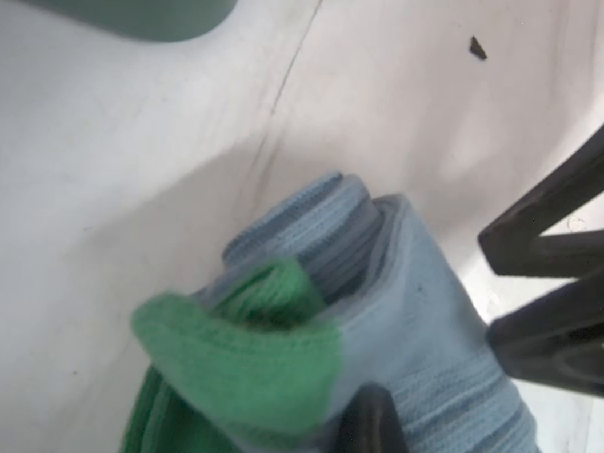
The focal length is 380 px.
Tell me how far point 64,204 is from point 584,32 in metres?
0.22

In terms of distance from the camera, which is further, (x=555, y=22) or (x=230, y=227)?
(x=555, y=22)

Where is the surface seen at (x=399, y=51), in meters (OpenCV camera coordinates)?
(0.037, -0.062, 0.137)

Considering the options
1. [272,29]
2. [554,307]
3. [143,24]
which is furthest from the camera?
[272,29]

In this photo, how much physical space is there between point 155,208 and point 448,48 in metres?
0.12

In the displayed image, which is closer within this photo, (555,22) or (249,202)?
(249,202)

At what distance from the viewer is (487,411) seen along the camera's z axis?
3.66 inches

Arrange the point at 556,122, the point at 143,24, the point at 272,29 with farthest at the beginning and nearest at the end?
the point at 556,122
the point at 272,29
the point at 143,24

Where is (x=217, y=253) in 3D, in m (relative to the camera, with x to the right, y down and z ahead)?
(-0.023, 0.007, 0.118)

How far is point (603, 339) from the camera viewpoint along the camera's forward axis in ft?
0.22

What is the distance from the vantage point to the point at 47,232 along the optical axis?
4.38 inches

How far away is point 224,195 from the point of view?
0.12 meters

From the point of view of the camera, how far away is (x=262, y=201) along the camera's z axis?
0.400 ft

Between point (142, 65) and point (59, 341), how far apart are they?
7.2 cm

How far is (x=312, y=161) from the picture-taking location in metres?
0.13

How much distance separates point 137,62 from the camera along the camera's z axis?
11.9 cm

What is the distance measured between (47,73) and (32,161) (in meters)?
0.02

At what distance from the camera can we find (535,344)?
7.6 cm

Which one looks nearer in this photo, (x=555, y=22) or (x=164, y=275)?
(x=164, y=275)

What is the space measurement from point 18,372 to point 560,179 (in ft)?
0.46

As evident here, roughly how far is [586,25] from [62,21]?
211mm

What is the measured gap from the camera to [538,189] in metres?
0.09

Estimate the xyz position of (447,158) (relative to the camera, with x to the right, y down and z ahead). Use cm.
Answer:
(5.5, -2.4, 13.7)
